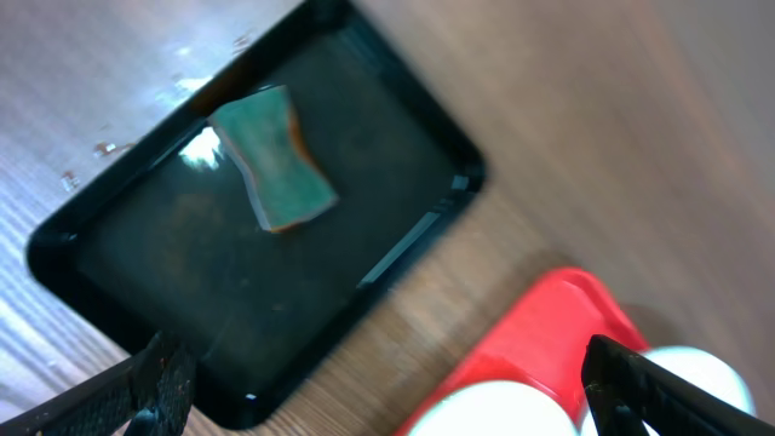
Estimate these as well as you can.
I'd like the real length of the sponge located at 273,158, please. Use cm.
Measured along its longest side, the sponge located at 273,158 is about 9.2 cm.
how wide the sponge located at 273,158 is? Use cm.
To grasp the sponge located at 273,158, the gripper must open about 4.7 cm.
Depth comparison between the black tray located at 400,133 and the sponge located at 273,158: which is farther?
Ranking the black tray located at 400,133 and the sponge located at 273,158 by depth, the farther comes out as the black tray.
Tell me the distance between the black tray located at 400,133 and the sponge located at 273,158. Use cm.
The distance separating the black tray located at 400,133 and the sponge located at 273,158 is roughly 10.7 cm.
